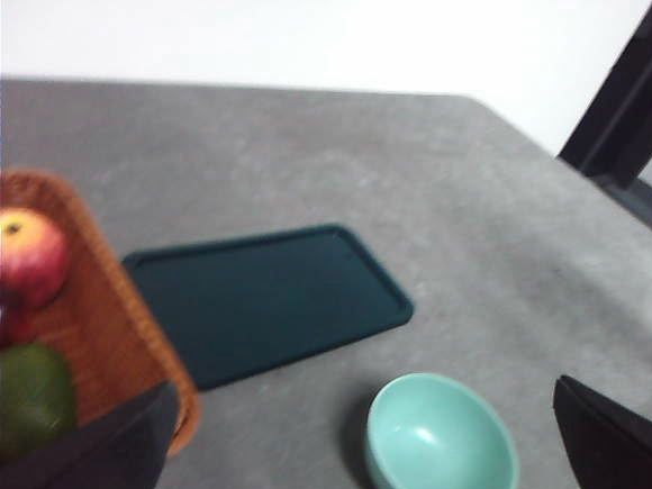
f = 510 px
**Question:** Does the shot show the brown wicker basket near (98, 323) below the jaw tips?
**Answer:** No.

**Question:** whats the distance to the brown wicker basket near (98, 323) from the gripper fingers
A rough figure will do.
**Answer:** Distance is 338 millimetres.

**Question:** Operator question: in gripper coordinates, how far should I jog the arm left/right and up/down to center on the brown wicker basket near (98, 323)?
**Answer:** It's 207 millimetres left and 104 millimetres down in the gripper's frame.

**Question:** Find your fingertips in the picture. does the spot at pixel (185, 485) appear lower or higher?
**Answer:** In the picture, the spot at pixel (185, 485) appears lower than the fingertips.

